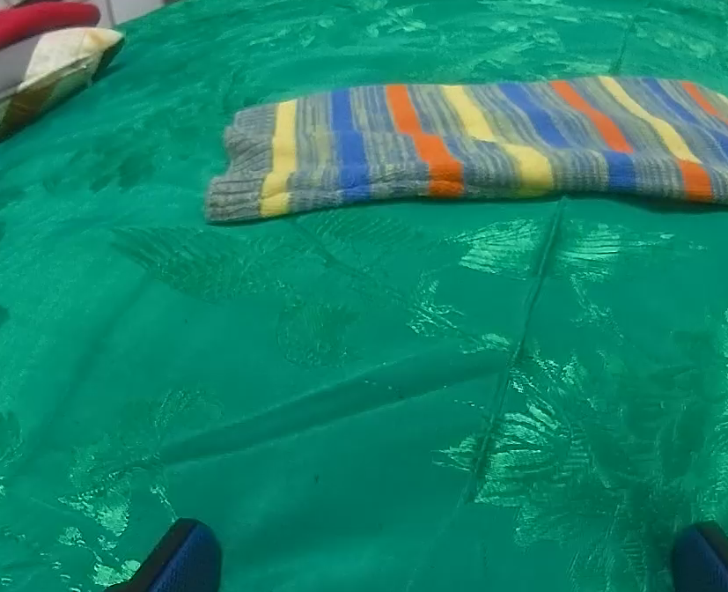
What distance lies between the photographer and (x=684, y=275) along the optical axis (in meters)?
0.131

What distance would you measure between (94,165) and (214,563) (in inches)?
8.62

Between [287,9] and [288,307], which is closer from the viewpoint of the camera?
[288,307]

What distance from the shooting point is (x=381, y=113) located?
0.224m

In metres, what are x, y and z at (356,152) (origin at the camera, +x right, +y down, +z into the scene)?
(-0.004, -0.051, 0.191)

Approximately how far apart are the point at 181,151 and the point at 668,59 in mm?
306

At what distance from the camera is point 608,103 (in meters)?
0.225

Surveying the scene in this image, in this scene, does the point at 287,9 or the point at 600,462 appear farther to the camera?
the point at 287,9

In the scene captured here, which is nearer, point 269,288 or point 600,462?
point 600,462

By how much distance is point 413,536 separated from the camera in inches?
3.44

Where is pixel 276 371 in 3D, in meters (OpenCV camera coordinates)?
(-0.020, 0.017, 0.121)

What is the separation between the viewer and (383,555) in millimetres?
85

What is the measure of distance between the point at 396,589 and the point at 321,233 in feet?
0.351

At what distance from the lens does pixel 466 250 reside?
147 millimetres

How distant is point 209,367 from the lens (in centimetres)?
12.5

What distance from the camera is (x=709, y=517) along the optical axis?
0.079 metres

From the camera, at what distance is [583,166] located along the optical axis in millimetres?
166

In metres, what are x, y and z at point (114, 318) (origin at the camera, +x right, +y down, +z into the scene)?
(-0.072, 0.004, 0.145)

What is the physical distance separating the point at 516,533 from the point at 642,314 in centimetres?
6.7

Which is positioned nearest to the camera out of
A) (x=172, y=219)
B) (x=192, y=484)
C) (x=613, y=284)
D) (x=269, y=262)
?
(x=192, y=484)

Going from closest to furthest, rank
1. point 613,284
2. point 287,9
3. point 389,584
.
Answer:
point 389,584
point 613,284
point 287,9

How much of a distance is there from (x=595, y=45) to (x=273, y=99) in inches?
8.58

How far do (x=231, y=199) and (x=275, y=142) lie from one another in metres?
0.044
